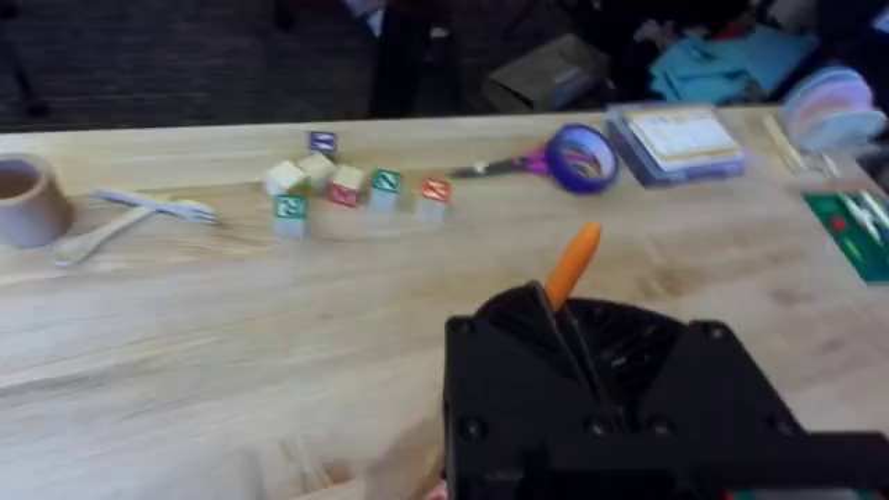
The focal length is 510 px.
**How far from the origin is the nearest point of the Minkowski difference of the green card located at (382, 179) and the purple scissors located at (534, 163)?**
approx. 7.8 centimetres

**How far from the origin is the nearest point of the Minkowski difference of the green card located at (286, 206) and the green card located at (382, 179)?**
approx. 7.3 centimetres

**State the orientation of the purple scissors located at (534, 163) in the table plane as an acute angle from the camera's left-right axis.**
approx. 14 degrees

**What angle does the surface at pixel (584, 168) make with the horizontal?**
approx. 13 degrees

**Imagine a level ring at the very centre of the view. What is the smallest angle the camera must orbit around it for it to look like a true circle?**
approx. 35 degrees

